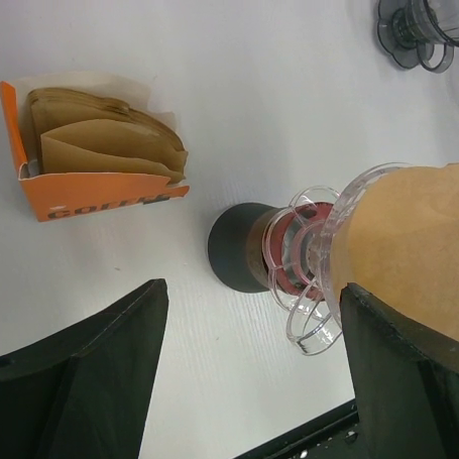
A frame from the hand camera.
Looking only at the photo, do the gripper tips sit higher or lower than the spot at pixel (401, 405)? In the photo, the gripper tips appear higher than the spot at pixel (401, 405).
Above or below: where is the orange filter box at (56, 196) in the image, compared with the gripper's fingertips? In the image, the orange filter box at (56, 196) is above the gripper's fingertips.
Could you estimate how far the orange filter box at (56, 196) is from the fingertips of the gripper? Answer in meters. The fingertips are 0.172m from the orange filter box at (56, 196).
